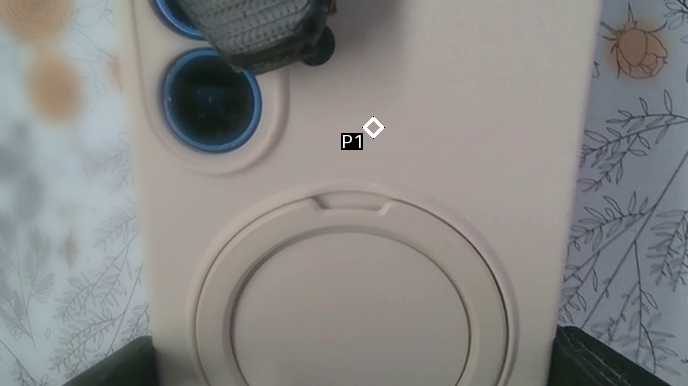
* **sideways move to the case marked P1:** 0.2 centimeters to the right
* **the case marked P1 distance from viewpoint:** 7.4 centimeters
